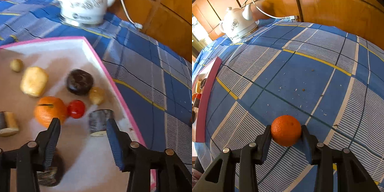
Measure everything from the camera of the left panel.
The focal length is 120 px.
The z-distance from the camera to the red fruit at pixel column 76, row 108 is 15.6 centimeters.
To fit around the red fruit at pixel column 76, row 108, the fingers should spread 2.4 centimeters.
